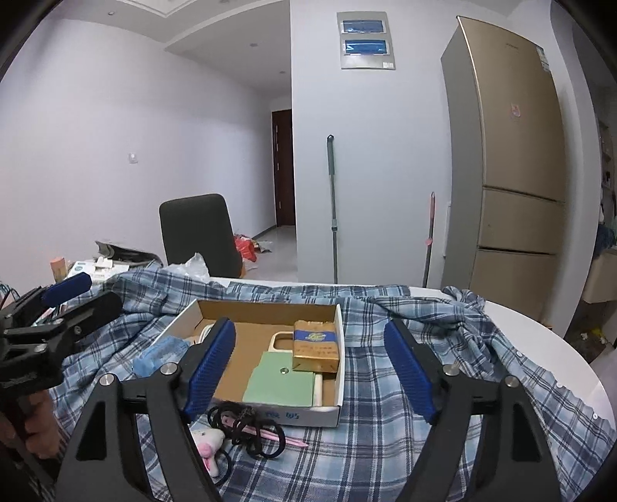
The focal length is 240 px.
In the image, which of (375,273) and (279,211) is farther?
(279,211)

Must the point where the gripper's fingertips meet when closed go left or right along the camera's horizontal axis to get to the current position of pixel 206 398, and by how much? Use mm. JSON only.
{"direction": "left", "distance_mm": 39}

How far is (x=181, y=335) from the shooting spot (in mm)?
315

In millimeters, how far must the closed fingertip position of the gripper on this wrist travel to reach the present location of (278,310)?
237

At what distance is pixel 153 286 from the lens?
0.36 m

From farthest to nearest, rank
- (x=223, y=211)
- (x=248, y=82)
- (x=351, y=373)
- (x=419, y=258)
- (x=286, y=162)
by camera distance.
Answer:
(x=286, y=162) > (x=248, y=82) > (x=419, y=258) > (x=223, y=211) > (x=351, y=373)

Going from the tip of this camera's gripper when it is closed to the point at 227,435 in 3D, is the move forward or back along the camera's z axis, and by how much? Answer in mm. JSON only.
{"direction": "forward", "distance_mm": 36}

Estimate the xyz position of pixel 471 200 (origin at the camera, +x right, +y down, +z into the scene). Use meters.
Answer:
(0.742, -0.259, 0.868)

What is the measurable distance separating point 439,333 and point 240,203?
316.3 centimetres

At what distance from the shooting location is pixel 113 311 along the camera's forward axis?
111 millimetres

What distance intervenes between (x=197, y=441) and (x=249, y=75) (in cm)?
363.1

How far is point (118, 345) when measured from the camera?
0.27 metres

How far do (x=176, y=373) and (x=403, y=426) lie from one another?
0.694ft

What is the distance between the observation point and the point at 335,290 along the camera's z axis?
480 mm

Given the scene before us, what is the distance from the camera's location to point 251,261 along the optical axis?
2.73 metres

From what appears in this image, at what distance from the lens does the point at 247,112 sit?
9.733 feet

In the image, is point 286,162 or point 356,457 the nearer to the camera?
point 356,457

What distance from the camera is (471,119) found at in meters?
0.71

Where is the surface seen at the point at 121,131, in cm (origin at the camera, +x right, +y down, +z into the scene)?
(-141.7, -96.1, 119.1)

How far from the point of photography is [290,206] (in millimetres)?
4207

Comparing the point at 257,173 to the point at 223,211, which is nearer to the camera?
the point at 223,211

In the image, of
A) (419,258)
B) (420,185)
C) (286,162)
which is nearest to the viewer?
(420,185)

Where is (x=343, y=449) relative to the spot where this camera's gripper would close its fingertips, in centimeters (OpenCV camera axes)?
(3.3, 14.4, 3.9)

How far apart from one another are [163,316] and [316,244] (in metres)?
1.19

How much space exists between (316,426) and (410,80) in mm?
1569

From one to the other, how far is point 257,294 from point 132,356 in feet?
0.87

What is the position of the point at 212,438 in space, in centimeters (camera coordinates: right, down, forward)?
(-8.5, 16.1, 15.3)
